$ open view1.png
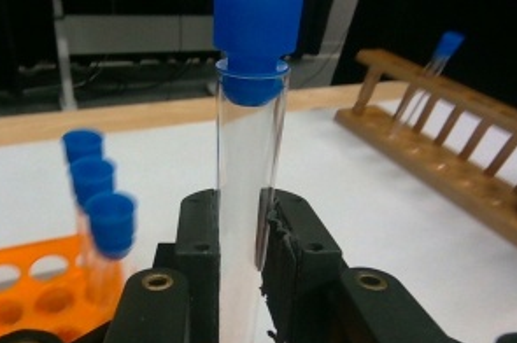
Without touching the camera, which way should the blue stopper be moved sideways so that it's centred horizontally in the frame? right
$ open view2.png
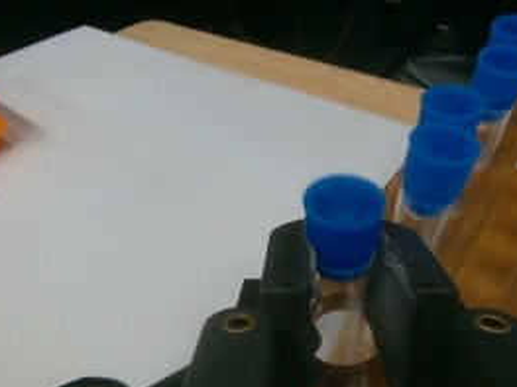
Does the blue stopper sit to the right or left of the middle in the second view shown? right
